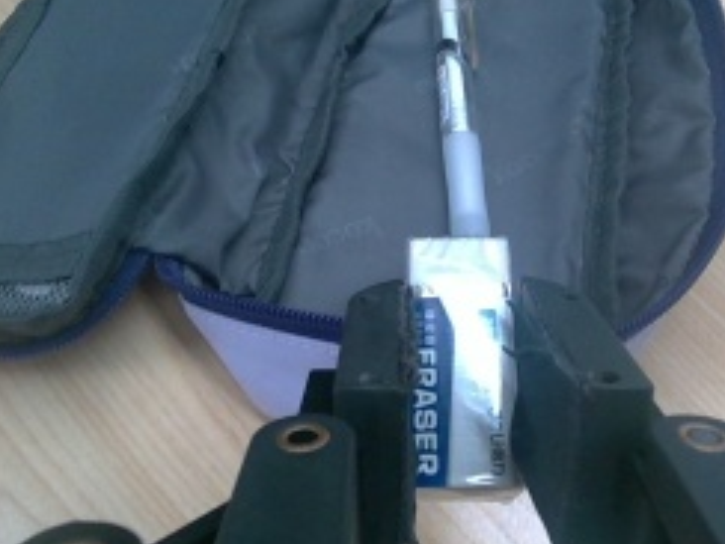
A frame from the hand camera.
Which one is deeper in the image, the eraser at (465, 367) or the pen at (459, 108)? -> pen
Looking at this photo, is pixel (655, 138) farther from the camera than pixel (286, 376)? (yes/no) -> yes
Between pixel (681, 16) and pixel (316, 438), which is nearer the lens? -> pixel (316, 438)
